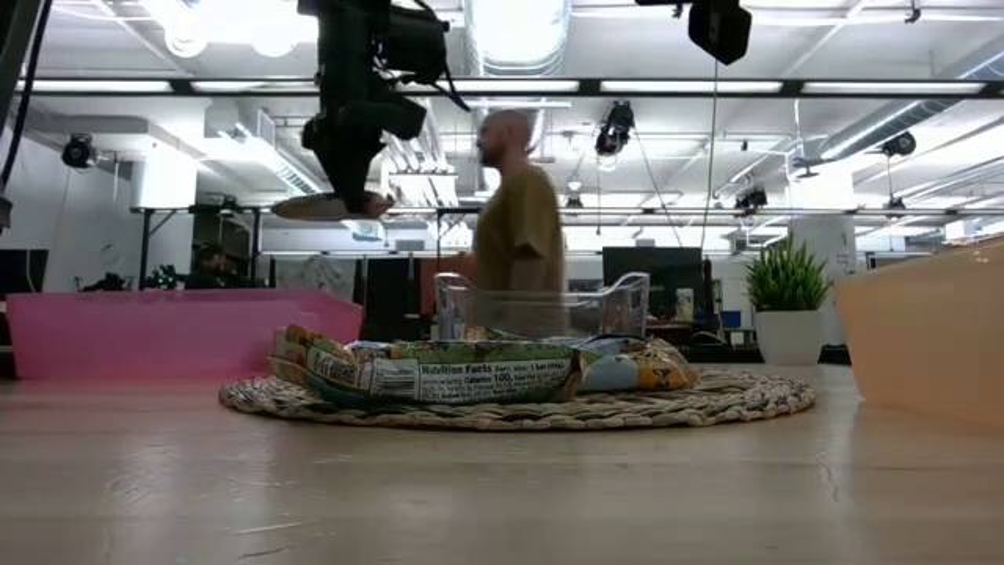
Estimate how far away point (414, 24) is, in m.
0.546
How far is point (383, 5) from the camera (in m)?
0.547
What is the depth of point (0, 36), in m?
0.399
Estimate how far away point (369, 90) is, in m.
0.536
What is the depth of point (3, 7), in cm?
40.2
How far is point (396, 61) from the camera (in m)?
0.555
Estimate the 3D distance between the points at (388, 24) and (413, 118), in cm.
9.8
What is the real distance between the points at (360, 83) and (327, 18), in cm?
6.9
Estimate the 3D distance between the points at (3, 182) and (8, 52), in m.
0.105
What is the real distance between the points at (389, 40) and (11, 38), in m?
0.310
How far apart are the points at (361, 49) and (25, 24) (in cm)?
27.2
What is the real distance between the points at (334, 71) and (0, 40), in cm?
25.3
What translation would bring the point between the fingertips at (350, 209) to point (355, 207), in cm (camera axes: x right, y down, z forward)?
0.7, -0.1, -0.8
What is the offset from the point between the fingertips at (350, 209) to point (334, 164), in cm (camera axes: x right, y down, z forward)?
-0.6, -4.2, -3.5
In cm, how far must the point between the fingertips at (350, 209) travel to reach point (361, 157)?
5.8
